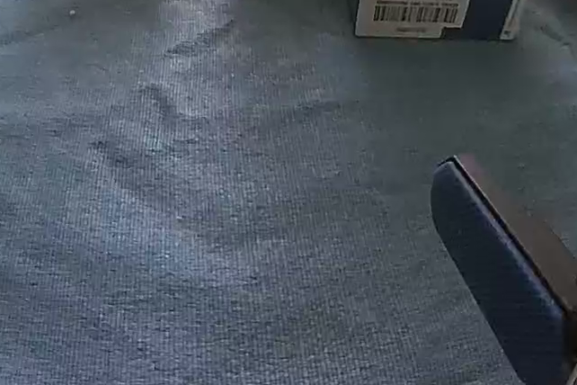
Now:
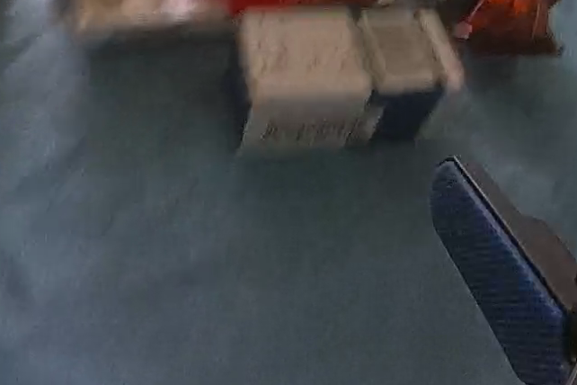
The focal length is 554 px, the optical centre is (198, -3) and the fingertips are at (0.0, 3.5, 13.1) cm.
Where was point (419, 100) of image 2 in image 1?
out of view
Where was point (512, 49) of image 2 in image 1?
out of view
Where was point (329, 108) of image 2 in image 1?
out of view
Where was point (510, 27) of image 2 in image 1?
out of view
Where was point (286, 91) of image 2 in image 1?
out of view
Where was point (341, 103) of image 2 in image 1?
out of view
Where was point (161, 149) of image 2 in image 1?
[294, 31]
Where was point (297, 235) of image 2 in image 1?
[399, 94]
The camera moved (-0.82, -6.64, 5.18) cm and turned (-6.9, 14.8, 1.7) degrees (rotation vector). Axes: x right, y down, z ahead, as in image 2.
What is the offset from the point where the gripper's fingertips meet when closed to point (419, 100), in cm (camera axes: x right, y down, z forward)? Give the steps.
In image 1: out of view, so can't triangulate
Depth by eye: about 17.9 cm
Right of the camera: about 7.7 cm
Down from the camera: about 3.6 cm
From the fingertips = (right, down, depth) - fingertips = (7.7, 3.6, 17.9) - (0.0, 3.5, 13.1) = (7.7, 0.1, 4.8) cm
Is that point where the fingertips would close? no
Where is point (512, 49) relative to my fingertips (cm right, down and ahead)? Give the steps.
In image 1: out of view, so can't triangulate
Depth by eye: about 22.2 cm
Right of the camera: about 14.3 cm
Down from the camera: about 2.4 cm
From the fingertips = (right, down, depth) - fingertips = (14.3, 2.4, 22.2) - (0.0, 3.5, 13.1) = (14.3, -1.1, 9.1) cm
Is that point where the fingertips would close? no
